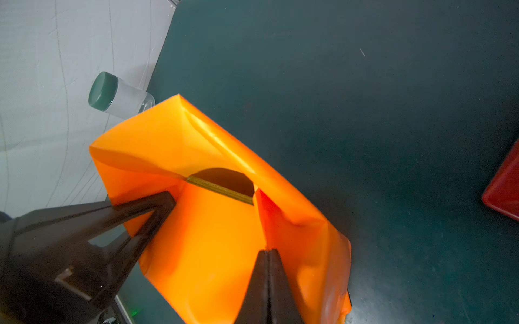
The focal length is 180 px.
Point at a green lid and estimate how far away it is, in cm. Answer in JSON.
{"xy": [103, 90], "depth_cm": 39.6}
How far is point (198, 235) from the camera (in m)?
0.137
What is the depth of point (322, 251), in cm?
8.8
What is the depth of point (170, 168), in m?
0.143
